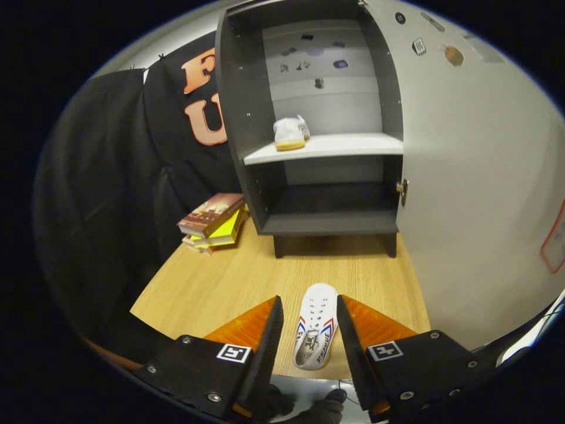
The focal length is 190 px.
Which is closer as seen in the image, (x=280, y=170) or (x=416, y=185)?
(x=416, y=185)

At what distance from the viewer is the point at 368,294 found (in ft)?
1.206

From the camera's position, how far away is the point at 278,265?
520mm

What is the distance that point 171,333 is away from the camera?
35.2 cm

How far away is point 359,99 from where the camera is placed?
45.4 cm

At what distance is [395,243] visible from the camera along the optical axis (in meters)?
0.450

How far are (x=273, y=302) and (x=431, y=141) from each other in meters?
0.288

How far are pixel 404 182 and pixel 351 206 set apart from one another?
198 mm

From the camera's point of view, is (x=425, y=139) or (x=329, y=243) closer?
(x=425, y=139)

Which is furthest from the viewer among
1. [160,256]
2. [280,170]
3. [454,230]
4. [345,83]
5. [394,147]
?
[160,256]

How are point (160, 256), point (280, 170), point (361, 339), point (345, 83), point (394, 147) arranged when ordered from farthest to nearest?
point (160, 256), point (280, 170), point (345, 83), point (394, 147), point (361, 339)

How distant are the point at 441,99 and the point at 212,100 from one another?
881 mm

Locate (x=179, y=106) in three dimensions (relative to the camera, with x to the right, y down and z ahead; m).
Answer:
(-0.563, -0.624, 0.747)

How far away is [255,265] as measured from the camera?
20.96 inches

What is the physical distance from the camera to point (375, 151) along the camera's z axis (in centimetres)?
32.4

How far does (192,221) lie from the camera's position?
625 millimetres

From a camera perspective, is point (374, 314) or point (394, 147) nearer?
point (374, 314)

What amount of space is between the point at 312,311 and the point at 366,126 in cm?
59.1

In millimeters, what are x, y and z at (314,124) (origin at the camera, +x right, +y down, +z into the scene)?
(91, -318, 547)

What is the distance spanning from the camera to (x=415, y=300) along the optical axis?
31.2 centimetres

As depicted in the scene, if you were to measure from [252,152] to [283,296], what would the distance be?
39.6 cm

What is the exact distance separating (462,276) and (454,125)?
199 mm

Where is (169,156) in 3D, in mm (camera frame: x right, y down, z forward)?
(-648, -359, 916)
